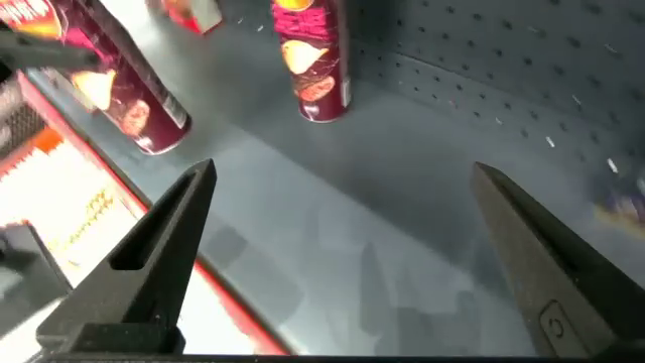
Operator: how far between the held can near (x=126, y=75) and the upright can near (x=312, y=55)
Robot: ~17.0 cm
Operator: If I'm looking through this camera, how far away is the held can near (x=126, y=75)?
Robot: ~28.8 cm
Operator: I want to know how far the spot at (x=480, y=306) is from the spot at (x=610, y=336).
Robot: ~23.0 cm
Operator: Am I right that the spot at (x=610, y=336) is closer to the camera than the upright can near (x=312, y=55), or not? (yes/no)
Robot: Yes
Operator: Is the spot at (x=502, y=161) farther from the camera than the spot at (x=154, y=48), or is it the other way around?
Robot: The spot at (x=154, y=48)
